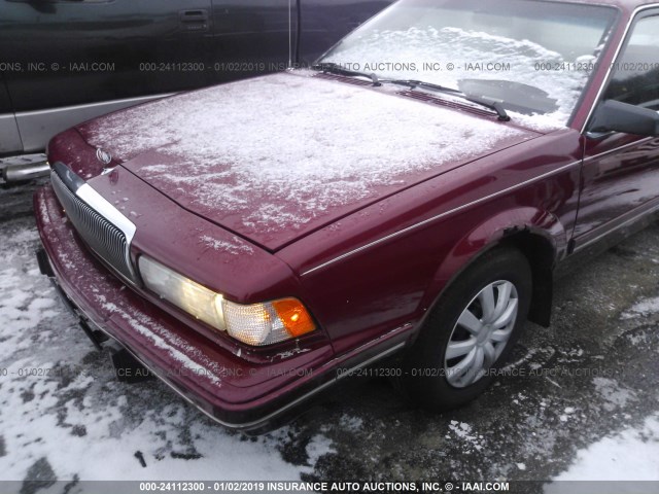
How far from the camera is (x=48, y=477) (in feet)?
6.18

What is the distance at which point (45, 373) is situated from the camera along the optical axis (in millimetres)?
2316

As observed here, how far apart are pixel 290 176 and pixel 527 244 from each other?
3.31 ft

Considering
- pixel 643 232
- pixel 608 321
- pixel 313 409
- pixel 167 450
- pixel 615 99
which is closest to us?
pixel 313 409

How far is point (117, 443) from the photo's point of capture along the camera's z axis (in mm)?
2006

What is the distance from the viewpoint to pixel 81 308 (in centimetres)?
190

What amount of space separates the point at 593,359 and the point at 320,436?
1.36m

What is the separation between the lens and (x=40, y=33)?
3256 millimetres

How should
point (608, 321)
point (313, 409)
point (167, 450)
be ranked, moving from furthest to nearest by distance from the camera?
point (608, 321) → point (167, 450) → point (313, 409)

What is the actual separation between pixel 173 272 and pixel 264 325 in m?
0.33

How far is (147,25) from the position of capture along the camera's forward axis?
360 centimetres

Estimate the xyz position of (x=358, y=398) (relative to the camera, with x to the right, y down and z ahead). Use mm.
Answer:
(122, 632, 2254)

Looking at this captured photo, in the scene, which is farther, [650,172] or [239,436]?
[650,172]

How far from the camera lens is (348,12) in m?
4.52

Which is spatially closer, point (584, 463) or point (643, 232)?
point (584, 463)

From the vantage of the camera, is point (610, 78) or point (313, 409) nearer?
point (313, 409)

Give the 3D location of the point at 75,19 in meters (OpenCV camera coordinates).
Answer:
(-1.57, -1.41, 3.35)

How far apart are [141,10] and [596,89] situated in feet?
9.24

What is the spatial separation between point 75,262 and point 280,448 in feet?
3.44

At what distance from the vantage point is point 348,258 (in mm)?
1559

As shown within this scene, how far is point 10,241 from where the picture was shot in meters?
3.29

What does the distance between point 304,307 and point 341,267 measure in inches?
6.1

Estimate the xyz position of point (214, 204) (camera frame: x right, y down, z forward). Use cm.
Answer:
(-36, -14, 172)
